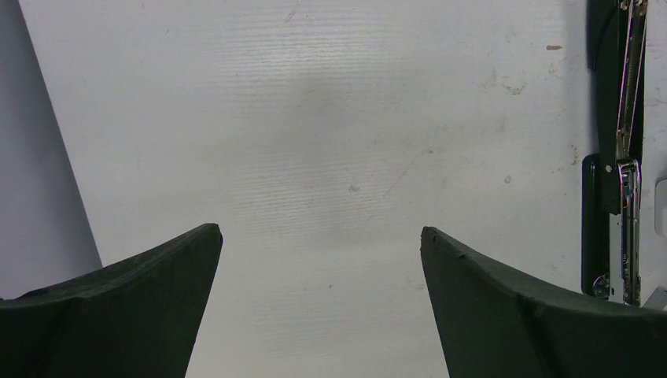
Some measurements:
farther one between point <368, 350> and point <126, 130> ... point <368, 350>
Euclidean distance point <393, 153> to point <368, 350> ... 20 cm
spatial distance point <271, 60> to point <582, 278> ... 36 cm
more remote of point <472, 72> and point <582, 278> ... point <582, 278>
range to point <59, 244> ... 29 cm
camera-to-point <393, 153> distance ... 29 cm
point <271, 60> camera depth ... 26 cm
